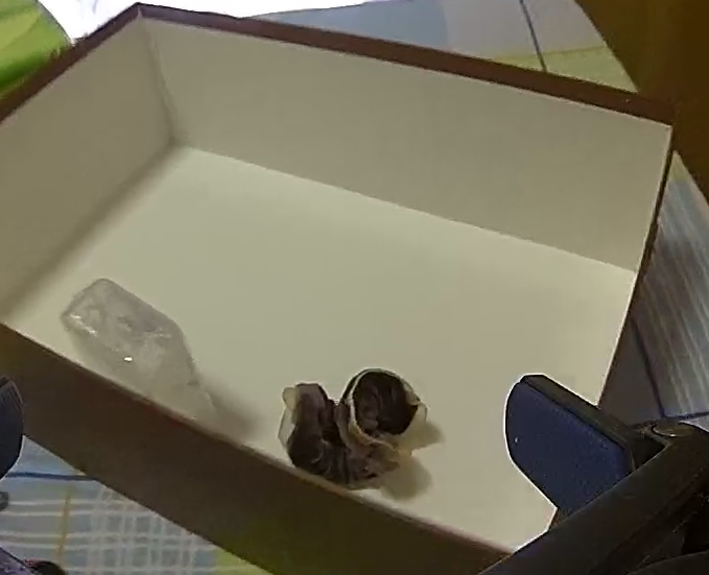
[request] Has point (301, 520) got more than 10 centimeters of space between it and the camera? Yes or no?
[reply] Yes.
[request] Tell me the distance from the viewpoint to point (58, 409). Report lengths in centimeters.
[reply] About 31.7 centimeters.
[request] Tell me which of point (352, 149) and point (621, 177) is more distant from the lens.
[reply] Point (352, 149).
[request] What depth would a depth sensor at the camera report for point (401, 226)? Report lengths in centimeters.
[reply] About 48.1 centimeters.
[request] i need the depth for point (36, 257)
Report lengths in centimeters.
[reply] About 45.0 centimeters.
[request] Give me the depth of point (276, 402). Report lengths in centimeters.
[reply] About 39.7 centimeters.
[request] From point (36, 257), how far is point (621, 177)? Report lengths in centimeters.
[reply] About 34.4 centimeters.
